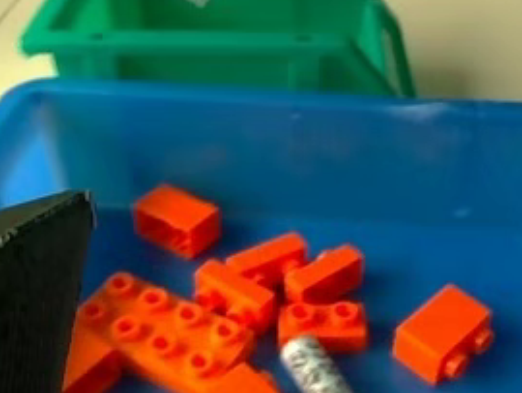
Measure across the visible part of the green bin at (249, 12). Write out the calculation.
Actual span ≈ 18.2 cm
Edge pixels: (45, 2), (394, 20)
Apparent span = √((394 − 45)² + (20 − 2)²) = 349 px
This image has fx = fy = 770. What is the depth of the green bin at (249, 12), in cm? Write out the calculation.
Depth = focal length × actual span / apparent span = 770 × 18.2 / 349 = 40.2 cm
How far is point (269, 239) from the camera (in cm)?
31.8
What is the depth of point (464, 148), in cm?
30.7
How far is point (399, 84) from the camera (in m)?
0.347
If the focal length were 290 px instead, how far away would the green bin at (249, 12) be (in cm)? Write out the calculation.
Depth = focal length × actual span / apparent span = 290 × 18.2 / 349 = 15.1 cm
